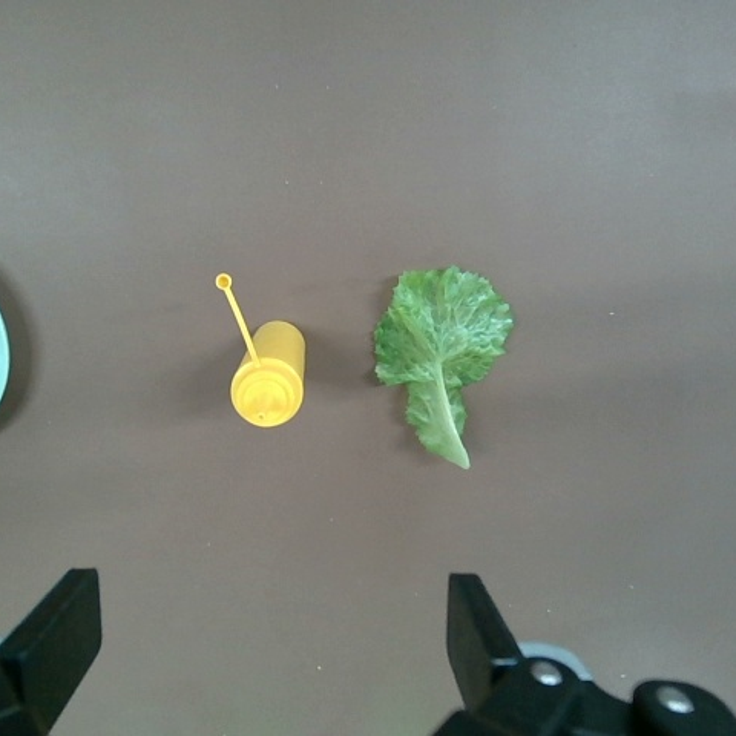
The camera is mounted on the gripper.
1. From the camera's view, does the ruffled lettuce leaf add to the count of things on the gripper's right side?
yes
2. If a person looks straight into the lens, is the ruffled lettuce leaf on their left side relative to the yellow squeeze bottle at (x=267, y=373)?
yes
